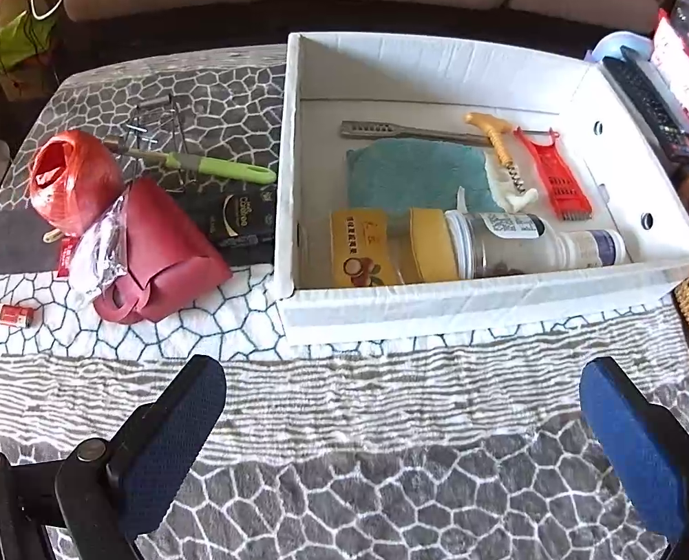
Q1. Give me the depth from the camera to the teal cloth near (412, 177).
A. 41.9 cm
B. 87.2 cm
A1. A

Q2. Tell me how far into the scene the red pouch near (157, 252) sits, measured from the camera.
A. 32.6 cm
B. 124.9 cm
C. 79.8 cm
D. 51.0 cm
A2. A

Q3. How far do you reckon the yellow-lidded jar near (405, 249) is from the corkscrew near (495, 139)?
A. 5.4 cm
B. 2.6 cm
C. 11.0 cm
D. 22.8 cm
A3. D

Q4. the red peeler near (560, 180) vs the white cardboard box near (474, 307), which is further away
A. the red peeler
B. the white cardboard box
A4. A

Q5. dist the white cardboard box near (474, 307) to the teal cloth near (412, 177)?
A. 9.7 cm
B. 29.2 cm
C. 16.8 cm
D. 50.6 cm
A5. C

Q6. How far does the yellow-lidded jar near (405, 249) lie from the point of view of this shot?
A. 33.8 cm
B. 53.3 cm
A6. A

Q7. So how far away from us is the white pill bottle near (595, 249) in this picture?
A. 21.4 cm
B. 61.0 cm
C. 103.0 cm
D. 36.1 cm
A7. D

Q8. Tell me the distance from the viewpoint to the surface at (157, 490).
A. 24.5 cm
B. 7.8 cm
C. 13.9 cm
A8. B

